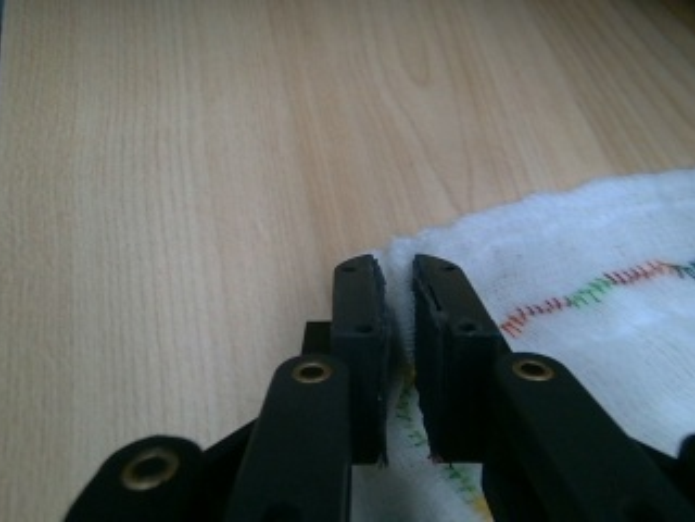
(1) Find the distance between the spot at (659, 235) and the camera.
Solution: about 4.6 inches
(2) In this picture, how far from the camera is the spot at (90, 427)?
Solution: about 4.1 inches
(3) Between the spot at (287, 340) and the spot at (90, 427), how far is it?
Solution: about 1.9 inches
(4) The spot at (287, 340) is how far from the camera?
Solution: about 4.5 inches
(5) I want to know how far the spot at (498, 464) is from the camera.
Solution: about 2.7 inches
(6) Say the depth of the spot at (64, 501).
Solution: about 3.9 inches
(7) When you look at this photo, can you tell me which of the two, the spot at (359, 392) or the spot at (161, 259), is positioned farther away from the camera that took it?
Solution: the spot at (161, 259)
